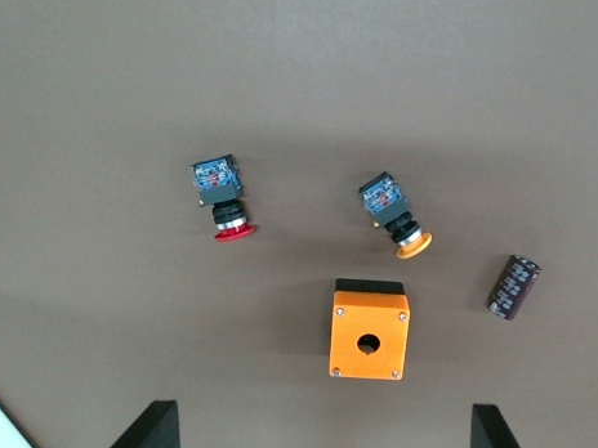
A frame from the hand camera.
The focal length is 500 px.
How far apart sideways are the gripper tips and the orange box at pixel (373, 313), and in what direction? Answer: Right 2.3 cm.
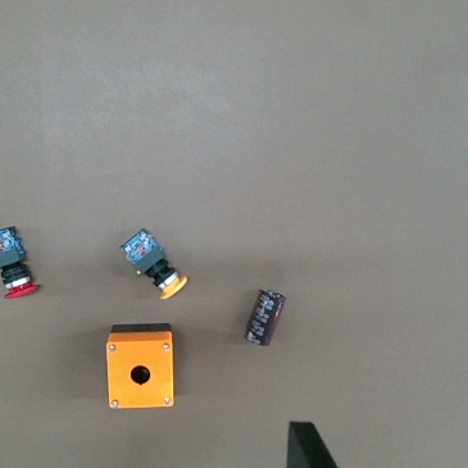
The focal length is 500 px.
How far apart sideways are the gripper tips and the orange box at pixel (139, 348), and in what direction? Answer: Left 3.1 cm.
